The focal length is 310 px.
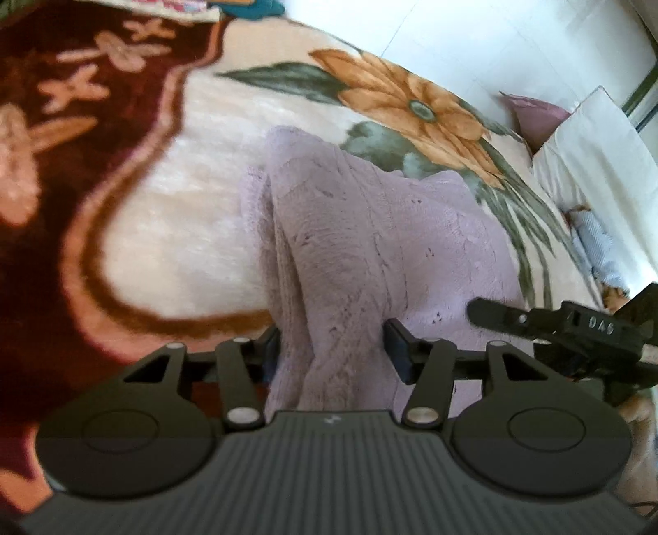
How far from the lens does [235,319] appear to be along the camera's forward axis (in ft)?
0.56

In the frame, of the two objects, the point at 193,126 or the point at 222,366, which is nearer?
the point at 222,366

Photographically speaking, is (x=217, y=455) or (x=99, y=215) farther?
(x=99, y=215)

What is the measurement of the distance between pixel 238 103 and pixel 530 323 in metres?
0.34

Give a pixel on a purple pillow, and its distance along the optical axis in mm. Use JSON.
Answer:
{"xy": [535, 115], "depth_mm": 754}

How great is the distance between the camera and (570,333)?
0.14m

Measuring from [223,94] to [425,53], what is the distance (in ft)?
2.48

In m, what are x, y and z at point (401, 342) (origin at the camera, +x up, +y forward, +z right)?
(-0.034, 0.114, 0.026)

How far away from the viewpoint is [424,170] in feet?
1.29

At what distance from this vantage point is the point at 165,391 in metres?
0.06

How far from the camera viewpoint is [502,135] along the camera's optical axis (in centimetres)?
76.8

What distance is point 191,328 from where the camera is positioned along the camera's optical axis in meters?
0.16

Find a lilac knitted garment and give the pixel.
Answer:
[370,247]

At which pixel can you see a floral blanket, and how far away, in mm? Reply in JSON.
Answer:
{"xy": [185, 226], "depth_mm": 185}

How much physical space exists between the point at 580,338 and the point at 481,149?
2.094ft

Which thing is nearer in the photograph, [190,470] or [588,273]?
[190,470]

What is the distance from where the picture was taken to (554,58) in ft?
2.30

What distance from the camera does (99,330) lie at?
12.7 centimetres

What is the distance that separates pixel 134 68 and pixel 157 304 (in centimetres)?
31.5

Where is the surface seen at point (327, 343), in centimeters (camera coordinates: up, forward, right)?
(-3.8, 12.8, -0.3)
